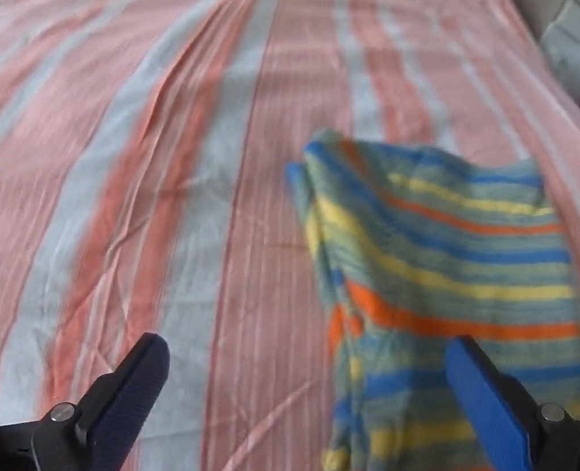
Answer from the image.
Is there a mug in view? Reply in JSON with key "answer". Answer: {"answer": "no"}
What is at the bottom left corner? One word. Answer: Gripper
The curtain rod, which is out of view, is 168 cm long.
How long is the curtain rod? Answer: The curtain rod is 168 cm long.
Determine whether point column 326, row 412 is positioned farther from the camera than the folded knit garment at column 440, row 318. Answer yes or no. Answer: no
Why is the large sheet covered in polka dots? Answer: It's striped, not polka-dotted.
